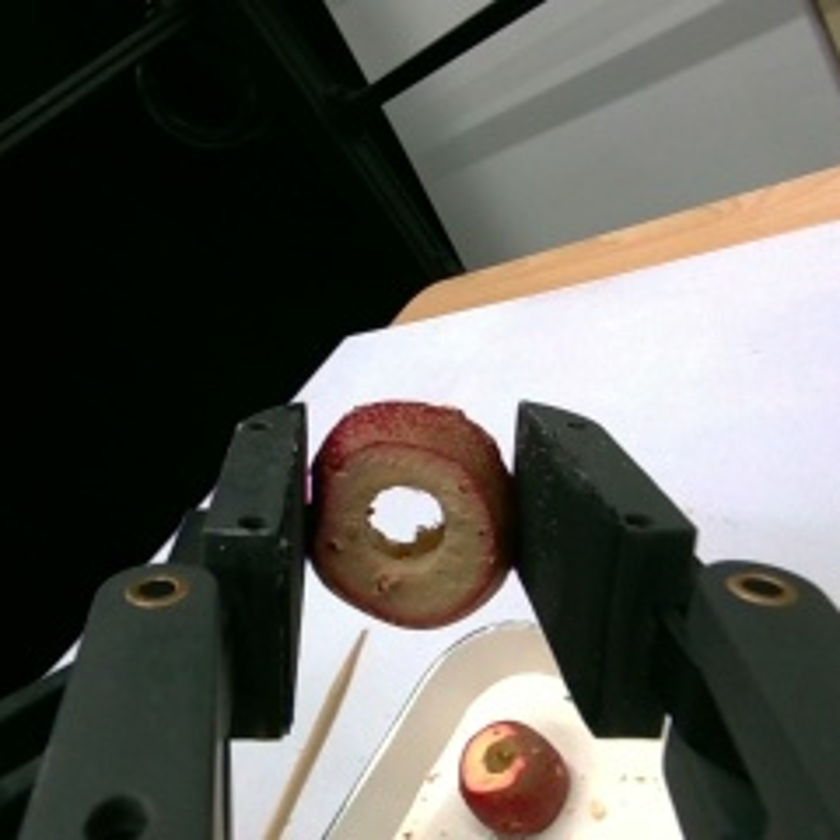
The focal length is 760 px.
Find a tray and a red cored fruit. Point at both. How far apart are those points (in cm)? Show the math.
Tray: at (491, 677), depth: about 25.5 cm
Red cored fruit: at (404, 446), depth: about 9.3 cm
Difference in the image plane: about 9.3 cm
Depth difference = 25.5 - 9.3 = 16.2 cm
Total distance = sqrt(difference in the image plane^2 + depth difference^2) = sqrt(9.3^2 + 16.2^2) = 18.7 cm
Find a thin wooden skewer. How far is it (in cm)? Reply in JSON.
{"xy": [355, 656], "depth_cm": 31.8}
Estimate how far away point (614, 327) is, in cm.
39.1
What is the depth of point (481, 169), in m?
1.74
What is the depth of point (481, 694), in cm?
25.5
